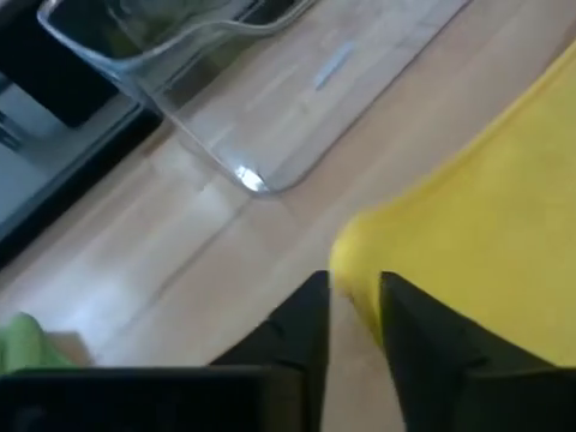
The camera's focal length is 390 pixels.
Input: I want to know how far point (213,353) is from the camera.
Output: About 19.3 cm.
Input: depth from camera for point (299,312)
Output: About 7.8 cm.
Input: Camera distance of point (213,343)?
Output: About 19.6 cm.
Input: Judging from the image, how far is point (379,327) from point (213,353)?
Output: About 8.4 cm.
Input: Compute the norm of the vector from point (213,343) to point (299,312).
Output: About 13.1 cm.
